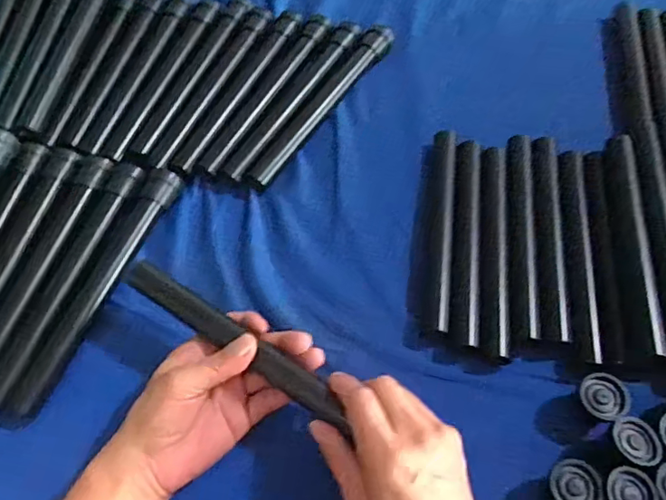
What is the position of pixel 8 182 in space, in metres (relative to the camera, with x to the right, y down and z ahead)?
(-0.322, -0.067, 0.538)

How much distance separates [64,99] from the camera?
0.590m

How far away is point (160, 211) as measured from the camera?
53.1 centimetres

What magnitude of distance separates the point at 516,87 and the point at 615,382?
0.338m

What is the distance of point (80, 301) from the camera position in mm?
478

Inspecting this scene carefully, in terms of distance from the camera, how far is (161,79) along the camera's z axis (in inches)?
23.90

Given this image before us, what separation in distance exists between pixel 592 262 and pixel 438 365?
0.166m

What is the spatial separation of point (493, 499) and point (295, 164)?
35.3cm

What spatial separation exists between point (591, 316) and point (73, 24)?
61.6cm

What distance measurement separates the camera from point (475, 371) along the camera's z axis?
0.448m

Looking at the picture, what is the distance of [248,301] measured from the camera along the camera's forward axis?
1.601 feet

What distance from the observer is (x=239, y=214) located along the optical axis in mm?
538

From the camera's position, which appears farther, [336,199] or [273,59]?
[273,59]

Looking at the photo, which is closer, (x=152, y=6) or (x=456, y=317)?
(x=456, y=317)

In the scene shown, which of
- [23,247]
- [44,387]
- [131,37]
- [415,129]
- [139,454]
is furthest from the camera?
[131,37]

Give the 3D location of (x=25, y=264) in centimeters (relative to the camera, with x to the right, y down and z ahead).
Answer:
(-28.1, 1.3, 49.6)

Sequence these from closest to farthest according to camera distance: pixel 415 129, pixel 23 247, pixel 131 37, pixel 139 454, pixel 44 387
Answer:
1. pixel 139 454
2. pixel 44 387
3. pixel 23 247
4. pixel 415 129
5. pixel 131 37

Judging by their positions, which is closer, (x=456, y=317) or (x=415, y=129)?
(x=456, y=317)

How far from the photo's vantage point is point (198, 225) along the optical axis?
1.749ft

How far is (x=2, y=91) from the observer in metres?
0.570

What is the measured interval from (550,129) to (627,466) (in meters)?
0.322

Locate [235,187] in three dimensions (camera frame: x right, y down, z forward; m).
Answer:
(-0.098, -0.063, 0.548)

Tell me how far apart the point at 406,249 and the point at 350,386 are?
17.5 cm
